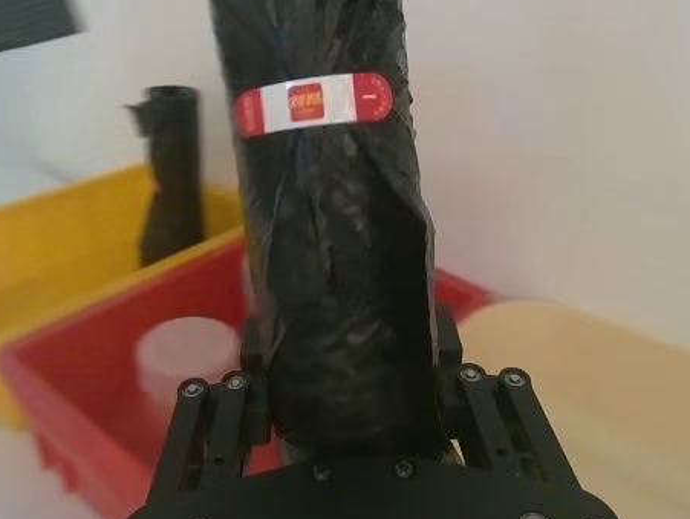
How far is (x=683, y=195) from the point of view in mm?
306

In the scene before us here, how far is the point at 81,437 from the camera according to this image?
0.880 ft

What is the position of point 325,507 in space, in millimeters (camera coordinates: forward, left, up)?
(111, 4, -45)

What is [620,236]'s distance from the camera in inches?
13.24

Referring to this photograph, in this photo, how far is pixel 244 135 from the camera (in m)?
0.123

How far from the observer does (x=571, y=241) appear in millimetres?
356

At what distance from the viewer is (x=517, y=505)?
0.360ft

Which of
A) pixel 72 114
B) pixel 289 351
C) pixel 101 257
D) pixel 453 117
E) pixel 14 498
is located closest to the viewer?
pixel 289 351

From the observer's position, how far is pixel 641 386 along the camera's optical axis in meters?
0.346

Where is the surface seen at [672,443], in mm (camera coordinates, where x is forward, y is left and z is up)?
(348, -183, -102)

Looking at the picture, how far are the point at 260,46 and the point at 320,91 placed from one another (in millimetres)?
15

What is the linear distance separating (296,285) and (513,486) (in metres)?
0.057

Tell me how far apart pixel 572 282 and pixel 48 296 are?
0.393 meters

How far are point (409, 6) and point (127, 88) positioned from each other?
0.325m

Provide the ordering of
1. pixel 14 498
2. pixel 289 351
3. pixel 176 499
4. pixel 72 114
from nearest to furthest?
pixel 176 499, pixel 289 351, pixel 14 498, pixel 72 114

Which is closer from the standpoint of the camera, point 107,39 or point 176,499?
point 176,499

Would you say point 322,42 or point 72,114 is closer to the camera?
point 322,42

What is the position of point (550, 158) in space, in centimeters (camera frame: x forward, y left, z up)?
(34.3, -11.6, 5.8)

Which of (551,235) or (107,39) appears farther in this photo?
(107,39)

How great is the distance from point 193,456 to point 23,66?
0.695 m

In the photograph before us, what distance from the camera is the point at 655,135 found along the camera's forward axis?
11.87 inches

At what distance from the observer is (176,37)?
49.9 centimetres

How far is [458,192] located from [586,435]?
0.166 metres
